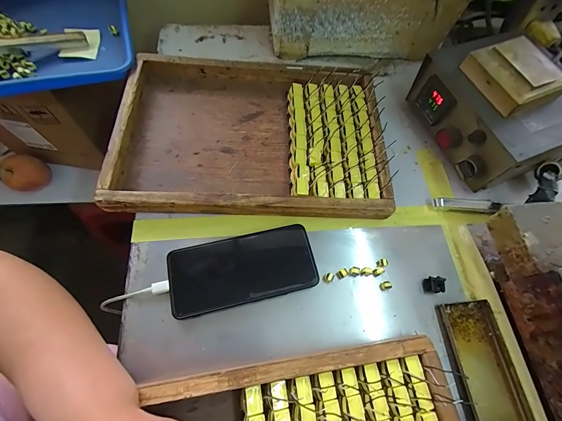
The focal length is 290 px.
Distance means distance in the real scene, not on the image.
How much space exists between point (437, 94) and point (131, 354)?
0.473 meters

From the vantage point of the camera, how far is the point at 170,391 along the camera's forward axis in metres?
0.253

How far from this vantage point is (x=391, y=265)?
1.150ft

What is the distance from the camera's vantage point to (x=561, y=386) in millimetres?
261

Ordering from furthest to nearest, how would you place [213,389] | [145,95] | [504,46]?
[145,95]
[504,46]
[213,389]

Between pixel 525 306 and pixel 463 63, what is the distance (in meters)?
0.281

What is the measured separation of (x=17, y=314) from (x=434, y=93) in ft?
1.665

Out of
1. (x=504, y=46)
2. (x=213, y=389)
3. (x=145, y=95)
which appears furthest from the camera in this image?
(x=145, y=95)

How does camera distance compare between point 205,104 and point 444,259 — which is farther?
point 205,104

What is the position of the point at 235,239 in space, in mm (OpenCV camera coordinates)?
(-54, 34, 338)

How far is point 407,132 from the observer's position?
0.429 m

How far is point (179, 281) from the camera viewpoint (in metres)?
0.316

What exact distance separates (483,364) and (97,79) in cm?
59.7

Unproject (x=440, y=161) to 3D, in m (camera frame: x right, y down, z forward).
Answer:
(0.229, -0.071, 0.413)

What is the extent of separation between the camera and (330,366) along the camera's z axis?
27.2 cm

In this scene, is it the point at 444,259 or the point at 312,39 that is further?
the point at 312,39

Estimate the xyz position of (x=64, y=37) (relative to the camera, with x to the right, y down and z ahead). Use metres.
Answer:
(-0.316, -0.252, 0.419)

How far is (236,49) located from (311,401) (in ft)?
1.666

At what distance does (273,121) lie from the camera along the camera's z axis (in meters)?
0.420

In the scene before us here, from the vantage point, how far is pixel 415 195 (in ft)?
1.278

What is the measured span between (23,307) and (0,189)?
0.537 metres

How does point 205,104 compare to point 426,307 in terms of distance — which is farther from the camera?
point 205,104

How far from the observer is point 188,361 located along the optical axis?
0.295 metres
